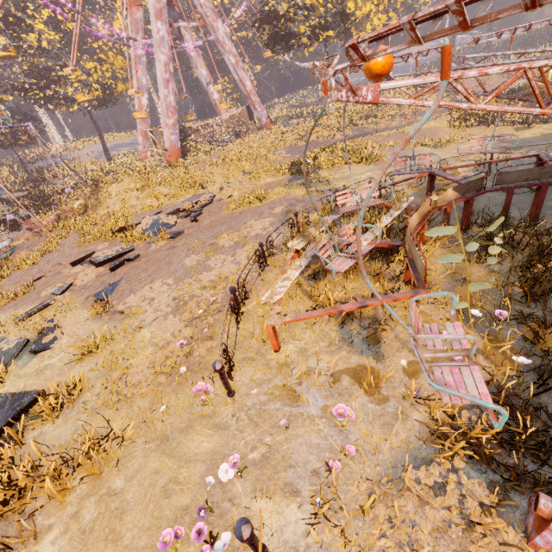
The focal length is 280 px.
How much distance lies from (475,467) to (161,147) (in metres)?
37.0

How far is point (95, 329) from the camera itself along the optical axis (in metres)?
7.45

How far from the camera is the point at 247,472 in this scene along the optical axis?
349cm

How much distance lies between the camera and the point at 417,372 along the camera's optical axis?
4.17 m

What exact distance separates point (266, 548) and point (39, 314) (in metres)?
9.32

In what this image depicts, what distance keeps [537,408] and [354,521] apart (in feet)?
8.12

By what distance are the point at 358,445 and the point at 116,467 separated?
3.30m

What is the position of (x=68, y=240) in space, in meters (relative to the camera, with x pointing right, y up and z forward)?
(-11.54, 1.99, 15.35)

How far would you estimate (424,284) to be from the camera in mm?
4566

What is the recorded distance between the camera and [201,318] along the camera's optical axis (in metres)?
6.32

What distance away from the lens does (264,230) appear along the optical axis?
9828 millimetres

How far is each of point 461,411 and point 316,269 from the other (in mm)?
4318

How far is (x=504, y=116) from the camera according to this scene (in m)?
16.5

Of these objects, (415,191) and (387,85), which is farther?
(415,191)

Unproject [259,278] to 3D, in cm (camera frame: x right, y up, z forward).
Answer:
(-43, -6, 712)

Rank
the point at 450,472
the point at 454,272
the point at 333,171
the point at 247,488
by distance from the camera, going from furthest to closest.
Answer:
1. the point at 333,171
2. the point at 454,272
3. the point at 247,488
4. the point at 450,472

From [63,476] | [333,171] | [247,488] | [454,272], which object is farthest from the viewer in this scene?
[333,171]

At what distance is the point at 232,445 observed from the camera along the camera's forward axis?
12.5 ft

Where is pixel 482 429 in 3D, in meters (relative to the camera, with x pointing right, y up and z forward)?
(2.49, -1.84, 3.32)

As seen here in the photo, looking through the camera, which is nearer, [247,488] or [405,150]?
[247,488]

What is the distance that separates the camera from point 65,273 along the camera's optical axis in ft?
36.8

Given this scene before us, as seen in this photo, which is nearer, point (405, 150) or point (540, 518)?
point (540, 518)

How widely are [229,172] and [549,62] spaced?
60.6 ft
